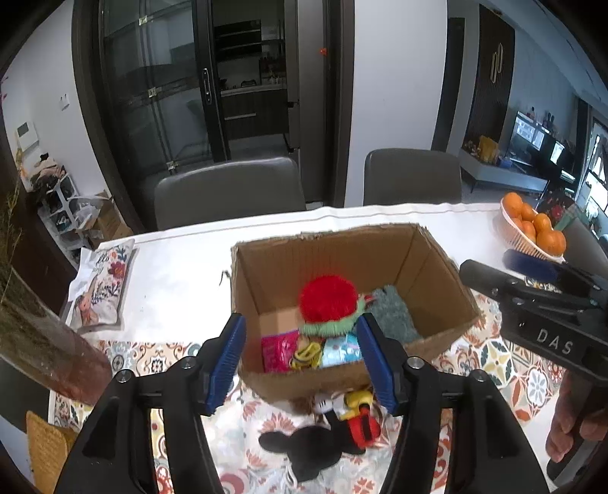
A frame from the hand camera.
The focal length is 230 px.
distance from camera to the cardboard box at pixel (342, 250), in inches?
11.0 inches.
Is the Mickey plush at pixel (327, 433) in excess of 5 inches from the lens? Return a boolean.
True
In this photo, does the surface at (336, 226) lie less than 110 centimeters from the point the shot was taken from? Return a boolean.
True
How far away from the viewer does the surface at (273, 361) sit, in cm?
29.4 centimeters.
